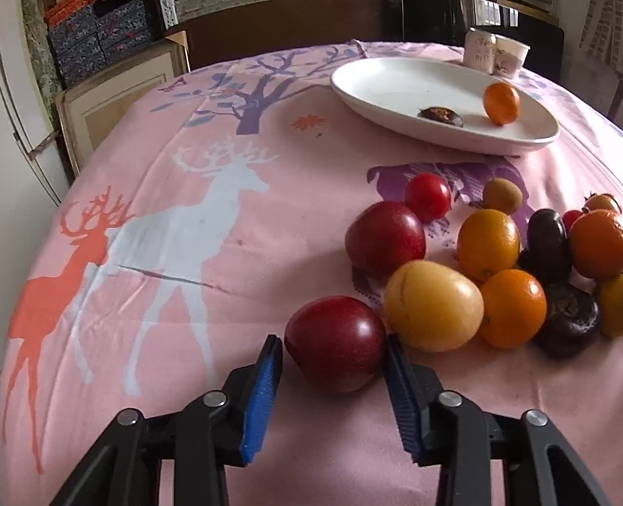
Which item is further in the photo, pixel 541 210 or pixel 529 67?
pixel 529 67

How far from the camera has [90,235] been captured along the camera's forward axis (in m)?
0.195

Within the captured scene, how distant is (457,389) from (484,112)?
317 millimetres

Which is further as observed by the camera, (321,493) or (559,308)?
(559,308)

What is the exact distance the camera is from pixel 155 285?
0.520 feet

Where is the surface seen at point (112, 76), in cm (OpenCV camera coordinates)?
(-82.2, -73.1, 84.8)

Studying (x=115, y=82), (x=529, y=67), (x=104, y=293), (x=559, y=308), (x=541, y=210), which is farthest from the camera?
(x=529, y=67)

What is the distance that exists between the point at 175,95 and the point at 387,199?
1.449 feet

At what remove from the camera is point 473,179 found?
0.202m

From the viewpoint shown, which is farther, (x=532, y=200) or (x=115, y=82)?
(x=115, y=82)

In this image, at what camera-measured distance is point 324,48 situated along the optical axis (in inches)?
20.06

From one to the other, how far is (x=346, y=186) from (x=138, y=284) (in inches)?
5.97

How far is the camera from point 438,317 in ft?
0.318

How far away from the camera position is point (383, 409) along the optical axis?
10.7cm

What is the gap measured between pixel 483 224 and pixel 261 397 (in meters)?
0.127

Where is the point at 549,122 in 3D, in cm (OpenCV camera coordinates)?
(25.1, -14.7, 22.0)

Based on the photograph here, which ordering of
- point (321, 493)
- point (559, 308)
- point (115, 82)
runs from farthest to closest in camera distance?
point (115, 82)
point (559, 308)
point (321, 493)

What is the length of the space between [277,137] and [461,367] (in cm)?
23.7

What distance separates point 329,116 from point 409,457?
28.9cm

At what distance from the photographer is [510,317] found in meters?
0.100

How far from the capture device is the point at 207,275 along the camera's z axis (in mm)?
162

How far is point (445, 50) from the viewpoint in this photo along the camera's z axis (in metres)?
0.531

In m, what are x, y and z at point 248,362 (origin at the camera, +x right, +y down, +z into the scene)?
(-0.029, 0.049, 0.126)
